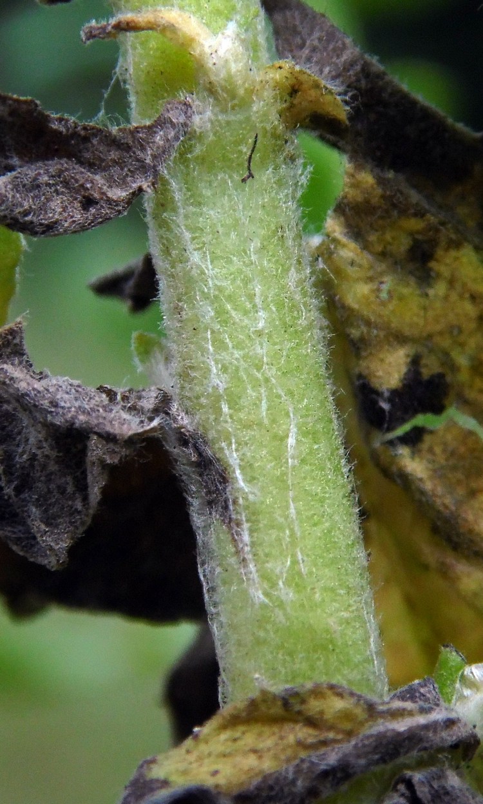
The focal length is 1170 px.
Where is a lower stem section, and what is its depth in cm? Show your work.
Location: (265, 413)
Edge pixels: (212, 107), (304, 678)
Size in the image = sqrt((304 - 212)^2 + (678 - 107)^2) = 578 px
Actual size: about 4.6 cm
Distance from the camera = focal length * actual size / size in the image = 1170 * 4.6 / 578 = 9.3 cm
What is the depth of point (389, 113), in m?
0.10
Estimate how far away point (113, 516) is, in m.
0.10
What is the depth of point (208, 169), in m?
0.10
